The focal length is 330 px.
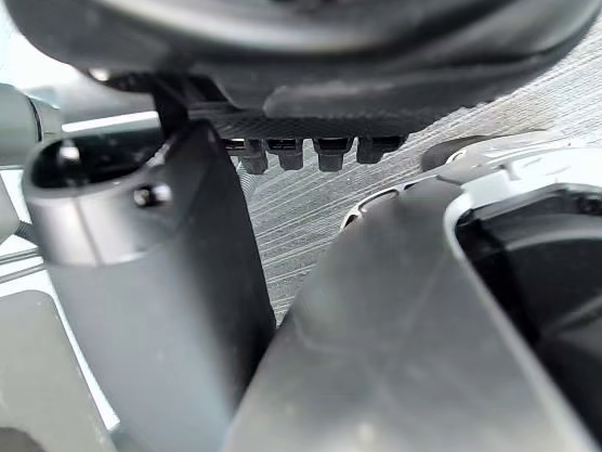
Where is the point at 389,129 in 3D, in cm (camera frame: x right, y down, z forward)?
(2.6, -2.9, 9.7)

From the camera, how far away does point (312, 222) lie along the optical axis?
76.4 centimetres

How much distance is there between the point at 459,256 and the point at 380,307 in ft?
0.08

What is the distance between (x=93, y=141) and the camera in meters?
0.06

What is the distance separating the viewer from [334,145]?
0.381ft

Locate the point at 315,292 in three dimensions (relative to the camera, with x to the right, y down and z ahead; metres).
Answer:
(0.003, 0.015, 0.075)

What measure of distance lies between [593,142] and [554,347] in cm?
56.5

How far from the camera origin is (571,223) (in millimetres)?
91

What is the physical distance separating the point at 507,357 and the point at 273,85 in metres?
0.06

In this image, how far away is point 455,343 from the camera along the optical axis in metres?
0.05

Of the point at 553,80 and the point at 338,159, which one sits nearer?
the point at 338,159

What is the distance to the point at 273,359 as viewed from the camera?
6.4 cm

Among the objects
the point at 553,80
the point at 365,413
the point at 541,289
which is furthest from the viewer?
the point at 553,80

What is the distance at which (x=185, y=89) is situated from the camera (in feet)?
0.20

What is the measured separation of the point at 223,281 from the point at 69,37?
0.04 meters

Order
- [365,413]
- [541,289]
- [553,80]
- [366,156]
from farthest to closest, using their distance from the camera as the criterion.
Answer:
[553,80], [366,156], [541,289], [365,413]

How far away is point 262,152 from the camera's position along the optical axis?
0.12 metres

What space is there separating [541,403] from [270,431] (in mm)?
43

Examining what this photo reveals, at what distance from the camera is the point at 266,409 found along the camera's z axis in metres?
0.06

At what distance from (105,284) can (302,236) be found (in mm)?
740

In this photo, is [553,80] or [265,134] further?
[553,80]

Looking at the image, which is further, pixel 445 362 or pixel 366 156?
pixel 366 156

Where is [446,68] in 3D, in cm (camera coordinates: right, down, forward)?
(2.4, -2.6, 5.3)
